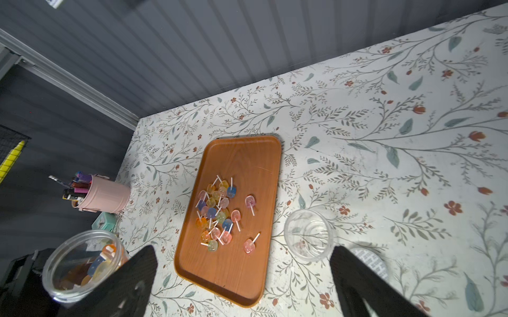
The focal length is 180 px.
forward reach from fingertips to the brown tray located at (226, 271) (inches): 5.9
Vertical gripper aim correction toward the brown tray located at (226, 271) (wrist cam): down
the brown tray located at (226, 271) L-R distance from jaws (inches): left 1.5
